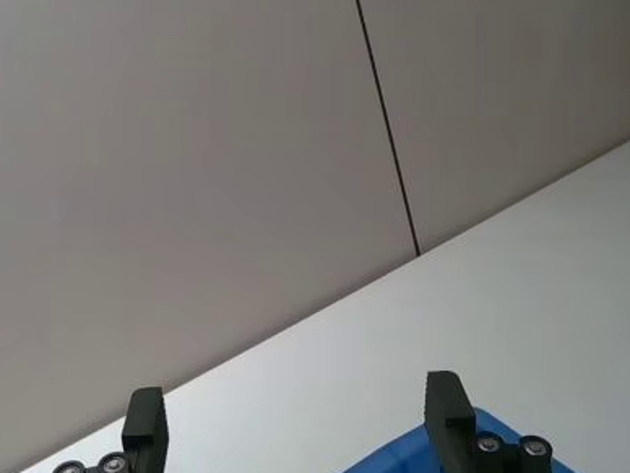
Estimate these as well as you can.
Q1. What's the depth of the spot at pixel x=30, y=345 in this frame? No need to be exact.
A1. The depth is 48 cm.

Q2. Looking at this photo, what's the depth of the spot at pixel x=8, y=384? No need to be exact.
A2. Looks like 48 cm.

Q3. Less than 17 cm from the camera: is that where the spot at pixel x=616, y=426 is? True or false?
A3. false

